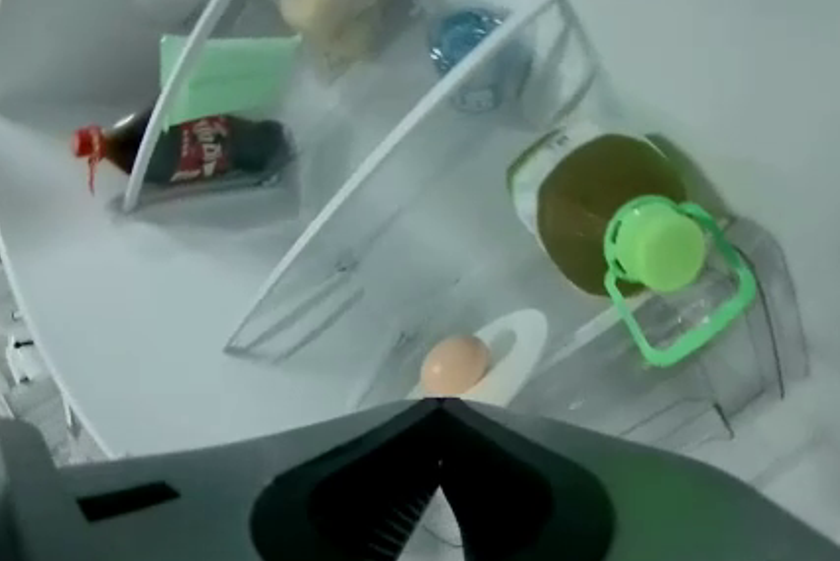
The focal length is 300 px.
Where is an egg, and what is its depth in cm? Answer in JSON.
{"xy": [455, 363], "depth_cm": 21.3}
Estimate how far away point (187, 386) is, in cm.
20.7
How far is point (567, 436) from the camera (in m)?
0.077
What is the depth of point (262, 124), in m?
0.386
